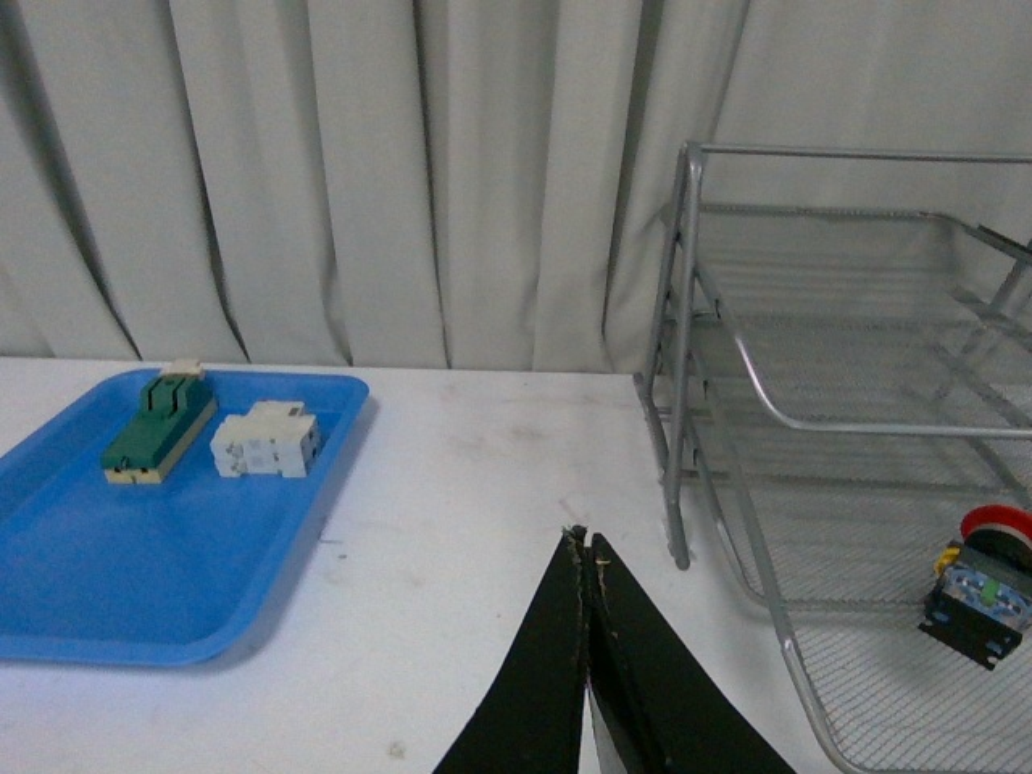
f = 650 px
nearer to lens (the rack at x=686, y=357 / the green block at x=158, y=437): rack
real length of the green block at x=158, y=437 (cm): 12.2
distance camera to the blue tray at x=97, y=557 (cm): 46.3
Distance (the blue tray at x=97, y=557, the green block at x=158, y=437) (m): 0.106
